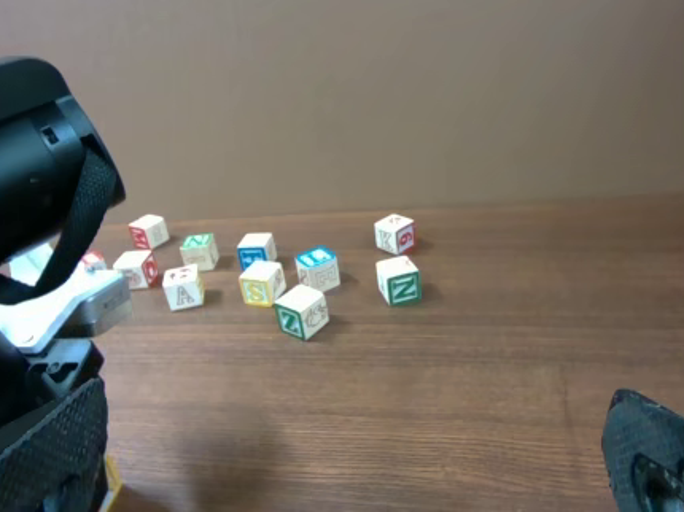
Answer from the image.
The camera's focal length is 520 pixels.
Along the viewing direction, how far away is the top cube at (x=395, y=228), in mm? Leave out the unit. 522
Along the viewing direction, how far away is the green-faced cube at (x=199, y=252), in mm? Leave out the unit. 540
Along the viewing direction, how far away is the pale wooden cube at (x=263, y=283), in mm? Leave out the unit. 463
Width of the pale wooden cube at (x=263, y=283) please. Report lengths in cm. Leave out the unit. 4.1
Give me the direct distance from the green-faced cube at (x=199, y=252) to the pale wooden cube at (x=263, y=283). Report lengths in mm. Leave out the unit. 114
